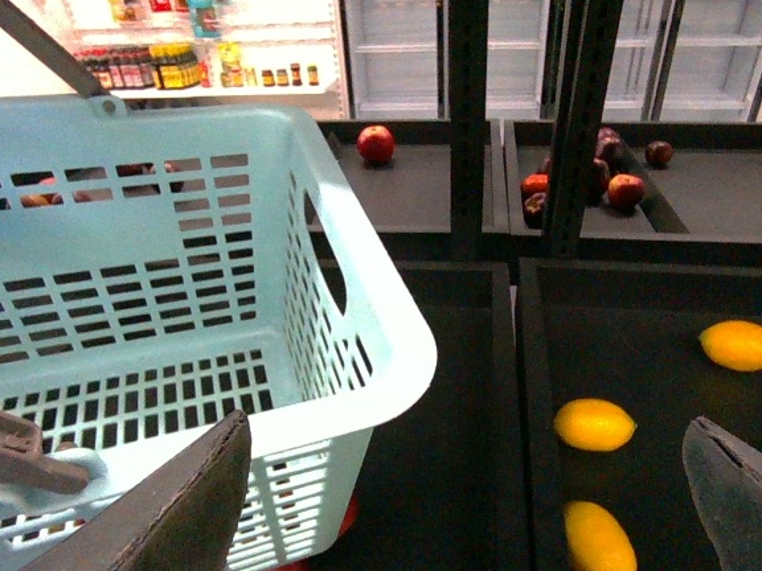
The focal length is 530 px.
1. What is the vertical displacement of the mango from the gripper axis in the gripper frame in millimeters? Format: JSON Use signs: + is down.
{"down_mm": 337}
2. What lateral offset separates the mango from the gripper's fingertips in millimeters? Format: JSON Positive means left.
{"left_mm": -146}
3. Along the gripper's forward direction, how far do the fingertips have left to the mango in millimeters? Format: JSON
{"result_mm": 223}
